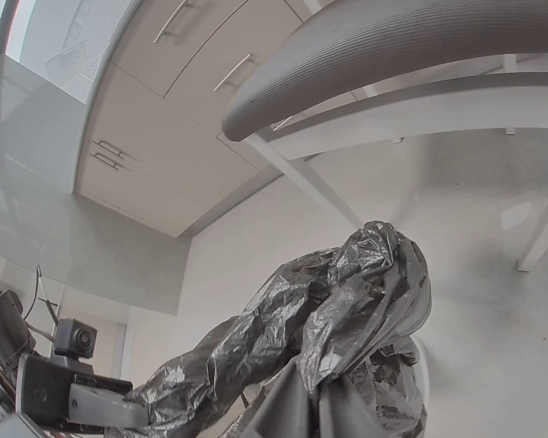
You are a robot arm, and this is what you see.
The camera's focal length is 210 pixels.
Out of the surface at (487, 333) and the surface at (271, 190), the one further from the camera is the surface at (271, 190).
Straight-line distance, the surface at (194, 64) to the surface at (261, 235): 63cm.
The picture puts the surface at (194, 64) at a depth of 54cm.
From the viewpoint of this photo, the surface at (399, 101) is 14cm away.
In this image, the depth of the surface at (205, 219) is roughly 126cm.
The estimated depth of the surface at (261, 235) from the camera is 86cm.
